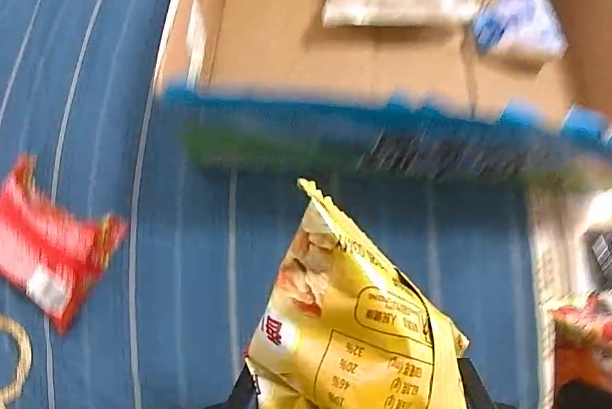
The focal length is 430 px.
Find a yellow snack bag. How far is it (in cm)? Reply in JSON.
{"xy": [354, 381], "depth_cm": 9.2}
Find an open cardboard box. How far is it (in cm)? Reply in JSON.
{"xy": [271, 49], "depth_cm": 28.2}
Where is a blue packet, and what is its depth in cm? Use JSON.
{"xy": [513, 14], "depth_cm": 28.6}
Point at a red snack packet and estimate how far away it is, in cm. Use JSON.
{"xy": [43, 250], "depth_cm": 21.9}
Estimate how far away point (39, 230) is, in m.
0.219
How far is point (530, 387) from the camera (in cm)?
29.0
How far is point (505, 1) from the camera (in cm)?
28.7
